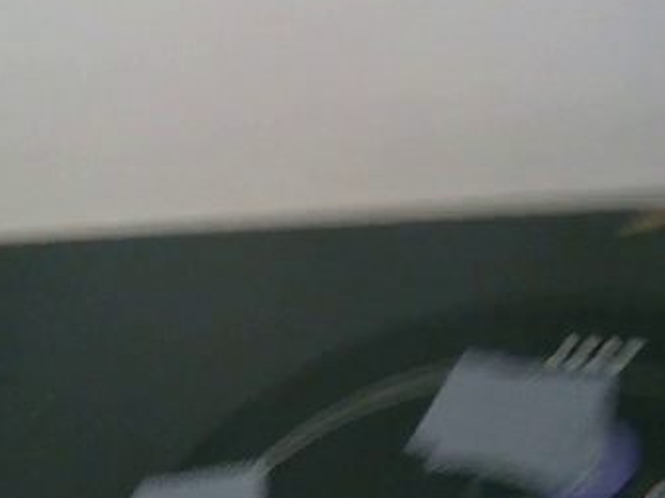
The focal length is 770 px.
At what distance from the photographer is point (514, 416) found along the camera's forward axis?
0.409 metres

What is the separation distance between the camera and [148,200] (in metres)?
0.641

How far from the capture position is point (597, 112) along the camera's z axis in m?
0.464

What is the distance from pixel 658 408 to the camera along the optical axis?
0.390m

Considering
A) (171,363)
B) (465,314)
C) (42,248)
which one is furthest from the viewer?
(42,248)

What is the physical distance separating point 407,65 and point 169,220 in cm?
26.9

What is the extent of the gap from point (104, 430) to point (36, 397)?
8.5cm

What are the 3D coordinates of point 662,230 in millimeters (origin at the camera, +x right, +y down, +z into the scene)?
(194, -10, 474)

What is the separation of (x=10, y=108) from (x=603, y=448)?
493mm

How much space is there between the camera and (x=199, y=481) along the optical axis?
44.6cm

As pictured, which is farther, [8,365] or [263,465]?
[8,365]

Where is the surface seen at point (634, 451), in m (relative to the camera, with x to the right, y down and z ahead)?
(0.146, 0.099, 0.376)

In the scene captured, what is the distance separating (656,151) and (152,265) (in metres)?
0.376

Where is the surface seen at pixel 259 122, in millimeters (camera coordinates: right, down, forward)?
(-51, -86, 541)

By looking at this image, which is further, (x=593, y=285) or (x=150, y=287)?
(x=150, y=287)

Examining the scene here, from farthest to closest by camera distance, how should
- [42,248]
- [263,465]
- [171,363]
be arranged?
[42,248] > [171,363] > [263,465]

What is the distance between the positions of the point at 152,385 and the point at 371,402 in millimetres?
166

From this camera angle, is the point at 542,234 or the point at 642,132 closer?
the point at 642,132

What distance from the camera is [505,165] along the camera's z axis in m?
0.510

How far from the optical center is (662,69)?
433 mm

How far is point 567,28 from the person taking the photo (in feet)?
1.409

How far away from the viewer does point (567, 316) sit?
1.478ft

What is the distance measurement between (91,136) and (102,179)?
4.8 cm
